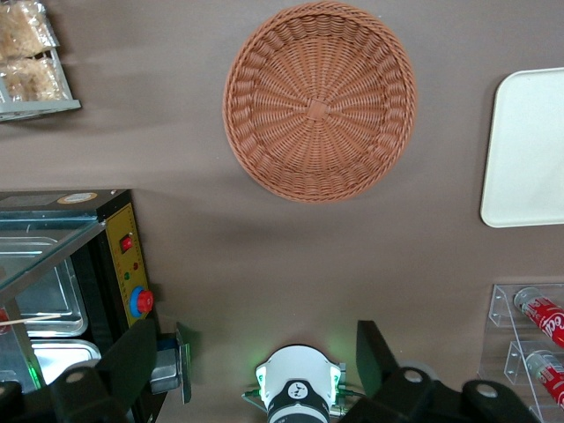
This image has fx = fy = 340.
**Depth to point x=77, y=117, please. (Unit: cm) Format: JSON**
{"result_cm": 59.1}

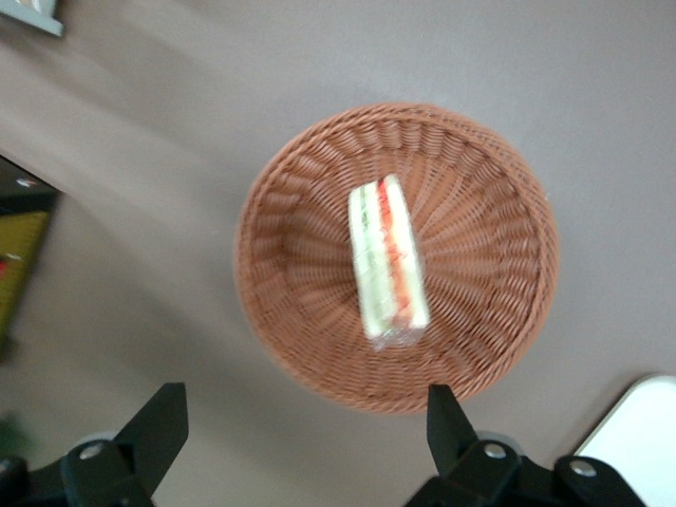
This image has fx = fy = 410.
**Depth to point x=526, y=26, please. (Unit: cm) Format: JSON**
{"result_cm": 36.7}

